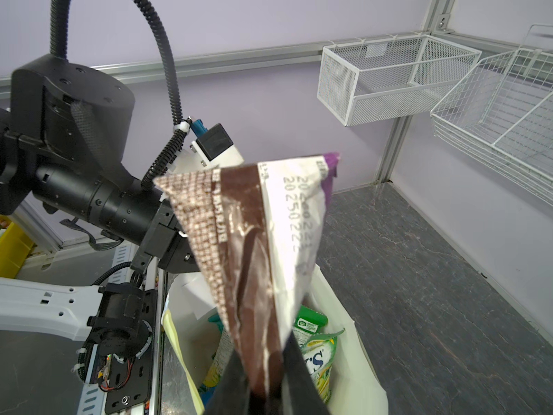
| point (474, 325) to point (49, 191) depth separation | 29.2 cm |
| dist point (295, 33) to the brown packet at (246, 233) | 54.4 cm |
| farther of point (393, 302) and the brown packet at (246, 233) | Point (393, 302) |
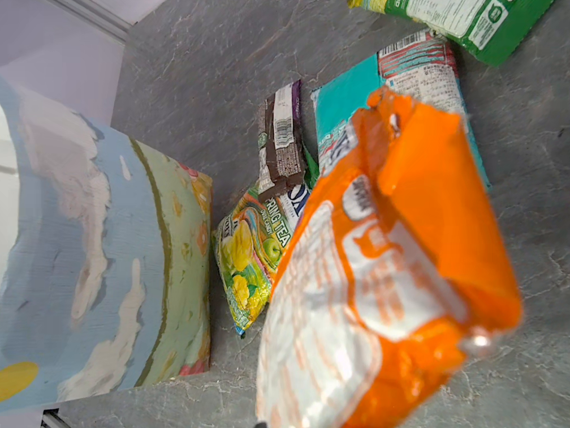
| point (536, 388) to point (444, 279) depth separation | 16.6 cm |
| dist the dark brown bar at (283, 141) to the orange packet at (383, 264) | 32.0 cm |
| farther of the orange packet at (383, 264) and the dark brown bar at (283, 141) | The dark brown bar |
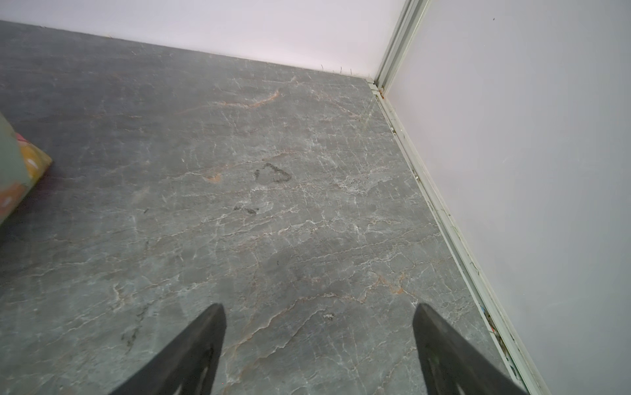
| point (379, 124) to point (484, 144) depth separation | 10.9 cm |
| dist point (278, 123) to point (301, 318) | 27.7 cm |
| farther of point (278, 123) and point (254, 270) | Point (278, 123) |
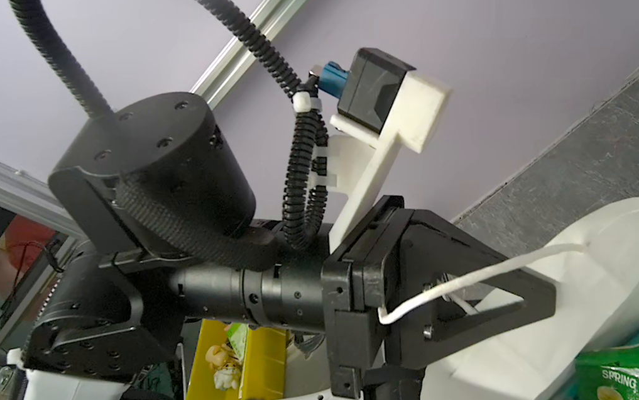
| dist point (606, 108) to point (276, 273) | 51.7 cm |
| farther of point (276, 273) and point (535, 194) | Point (535, 194) |
